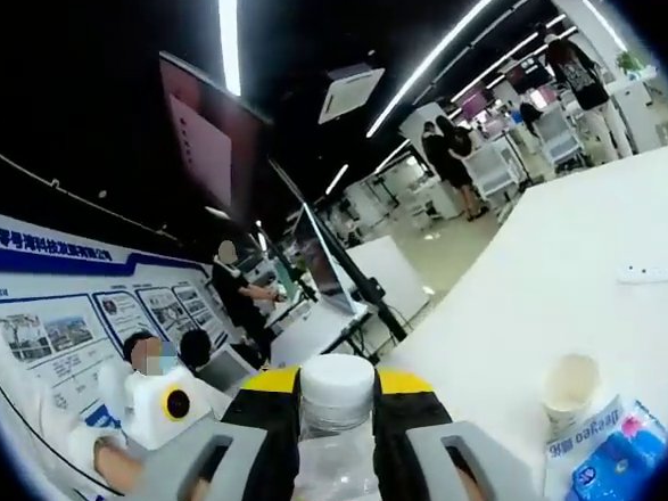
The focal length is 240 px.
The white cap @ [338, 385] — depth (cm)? About 9.0 cm.
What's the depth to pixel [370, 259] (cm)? About 210.7 cm.
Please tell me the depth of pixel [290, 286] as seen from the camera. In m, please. About 1.556 m.
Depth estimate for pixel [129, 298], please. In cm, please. About 179.9 cm.
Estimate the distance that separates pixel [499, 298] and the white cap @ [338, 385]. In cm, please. About 48.8 cm.
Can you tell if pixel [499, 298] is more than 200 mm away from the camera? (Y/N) Y.
